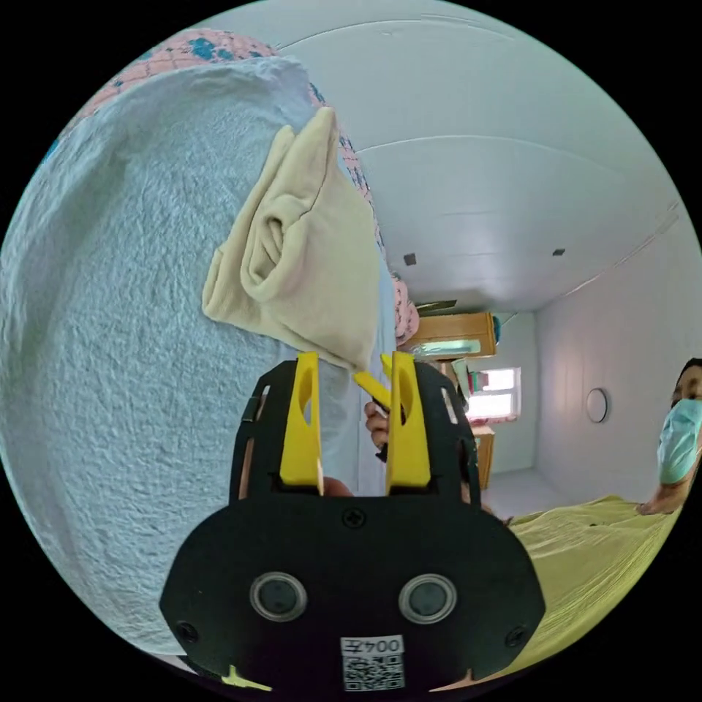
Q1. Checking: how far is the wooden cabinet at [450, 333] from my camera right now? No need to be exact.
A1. About 3.2 m from the camera.

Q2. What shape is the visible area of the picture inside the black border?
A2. Roughly circular

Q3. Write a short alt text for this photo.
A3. A black gripper with yellow fingers is held near a folded cream cloth on a bed with a light blue cover.

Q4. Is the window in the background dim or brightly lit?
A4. Brightly lit

